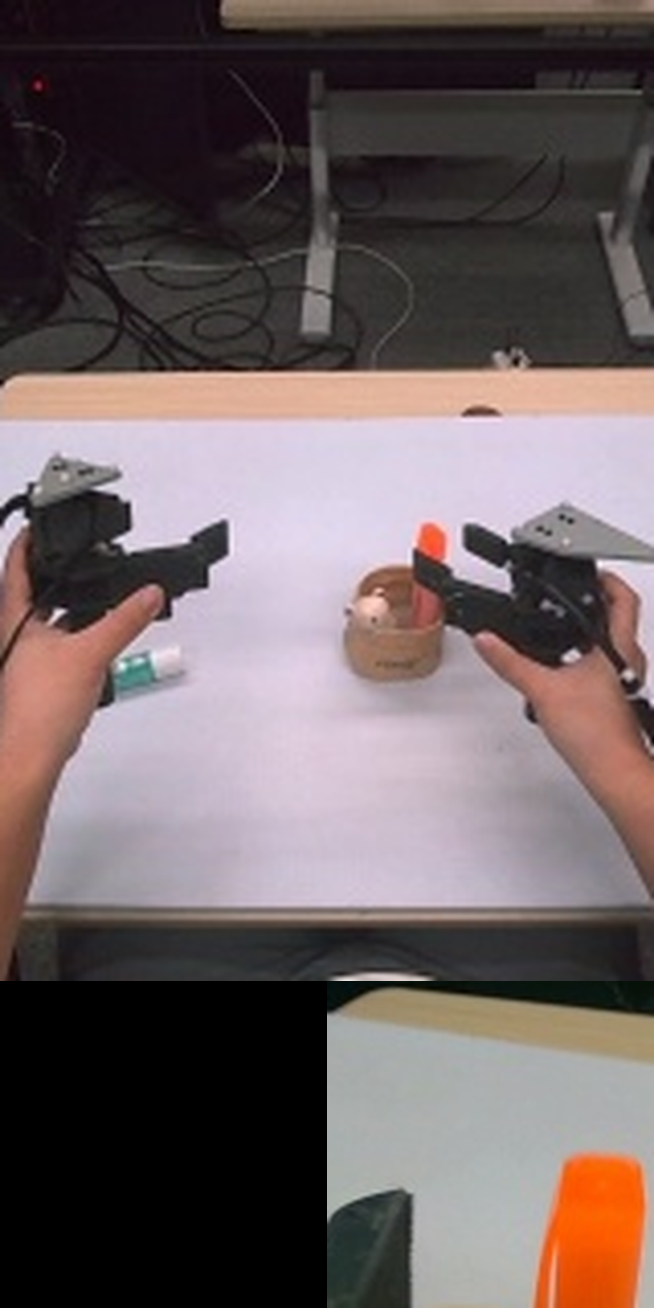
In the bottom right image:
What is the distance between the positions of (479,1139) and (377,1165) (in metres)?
0.055

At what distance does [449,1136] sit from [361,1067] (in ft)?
0.408

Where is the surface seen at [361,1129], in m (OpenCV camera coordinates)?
(-0.073, -0.008, 0.412)

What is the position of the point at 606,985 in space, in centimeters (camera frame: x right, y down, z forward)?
(25.0, -33.6, 154.1)

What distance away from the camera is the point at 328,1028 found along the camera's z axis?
0.555 meters

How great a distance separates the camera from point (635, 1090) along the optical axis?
0.390m

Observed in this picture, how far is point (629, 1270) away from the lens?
0.112 m

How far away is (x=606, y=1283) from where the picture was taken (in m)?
0.111

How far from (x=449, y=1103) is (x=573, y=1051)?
0.367 ft

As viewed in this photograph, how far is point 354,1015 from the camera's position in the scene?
623 millimetres

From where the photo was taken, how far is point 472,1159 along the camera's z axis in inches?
14.28

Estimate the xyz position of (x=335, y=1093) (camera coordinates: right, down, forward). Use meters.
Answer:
(-0.098, -0.031, 0.459)

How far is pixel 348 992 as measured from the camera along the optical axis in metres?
1.620

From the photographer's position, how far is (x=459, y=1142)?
14.95 inches

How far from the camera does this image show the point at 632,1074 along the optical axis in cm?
40.7
